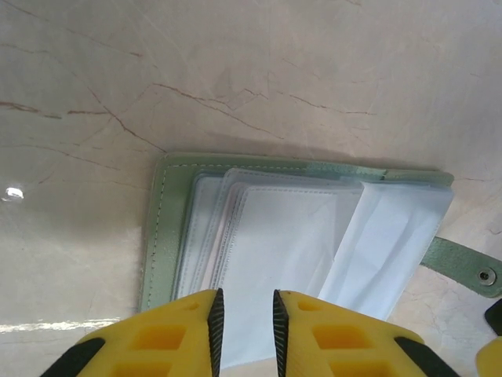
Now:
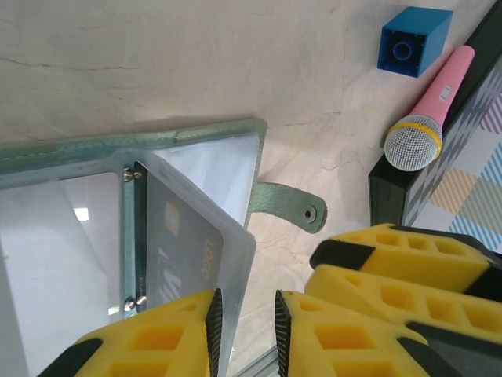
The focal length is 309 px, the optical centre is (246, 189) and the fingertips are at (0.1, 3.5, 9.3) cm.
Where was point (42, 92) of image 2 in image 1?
[314, 125]
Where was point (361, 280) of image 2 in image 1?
out of view
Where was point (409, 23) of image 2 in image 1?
out of view
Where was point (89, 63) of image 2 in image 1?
[348, 107]
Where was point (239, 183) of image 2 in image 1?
[423, 232]
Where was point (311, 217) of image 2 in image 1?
[488, 279]
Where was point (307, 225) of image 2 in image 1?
[480, 288]
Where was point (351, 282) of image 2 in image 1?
out of view
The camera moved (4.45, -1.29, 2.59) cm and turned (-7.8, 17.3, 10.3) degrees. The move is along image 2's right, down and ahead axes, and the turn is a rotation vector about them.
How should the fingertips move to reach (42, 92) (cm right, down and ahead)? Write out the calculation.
In image 1: (314, 125)
Lens distortion: small
With the camera's turn undone = (314, 125) rotated by (7.8, -17.3, -10.3) degrees = (204, 78)
Parallax in x = 204 - 42 = 162 px
Pixels from centre = 204 - 246 = -42 px
Depth = (focal length * move right - pixels from centre * move ahead) / parallax = (309 * 4.45 - (-42) * 2.59) / 162 = (1375.05 - (-108.78)) / 162 = 1483.83 / 162 = 9.2 cm
Right of the camera = (x - centre x) * depth / focal length = (42 - 246) * 9.2 / 309 = -6.1 cm
Down from the camera = (y - centre y) * depth / focal length = (92 - 189) * 9.2 / 309 = -2.9 cm
From the fingertips = (right, down, depth) - fingertips = (-6.1, -2.9, 9.2) - (0.1, 3.5, 9.3) = (-6.2, -6.4, -0.1) cm
Between the fingers? no
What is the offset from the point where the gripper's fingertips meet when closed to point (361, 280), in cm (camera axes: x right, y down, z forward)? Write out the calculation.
In image 1: out of view, so can't triangulate
Depth ≈ 10.6 cm
Right of the camera = (x - centre x) * depth / focal length = (361 - 246) * 10.6 / 309 = 3.9 cm
Down from the camera = (y - centre y) * depth / focal length = (280 - 189) * 10.6 / 309 = 3.1 cm
From the fingertips = (right, down, depth) - fingertips = (3.9, 3.1, 10.6) - (0.1, 3.5, 9.3) = (3.8, -0.4, 1.3) cm
Between the fingers? maybe
